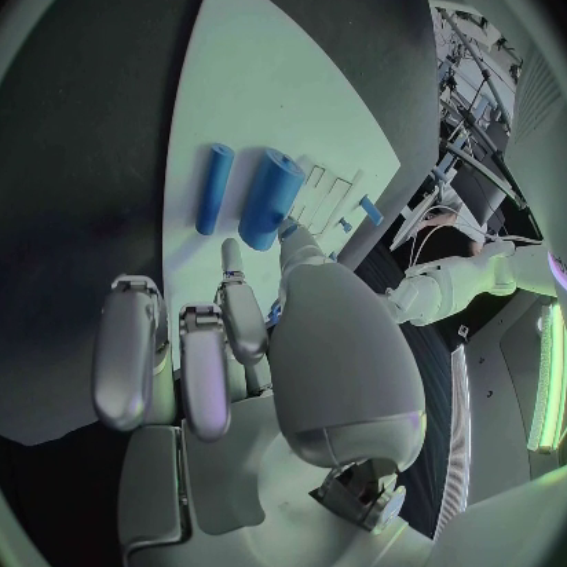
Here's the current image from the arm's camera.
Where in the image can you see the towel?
Not in the image.
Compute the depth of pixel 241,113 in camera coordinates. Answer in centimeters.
9.1 cm.
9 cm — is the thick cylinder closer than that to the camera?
No.
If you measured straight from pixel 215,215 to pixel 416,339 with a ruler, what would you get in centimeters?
230.2 cm.
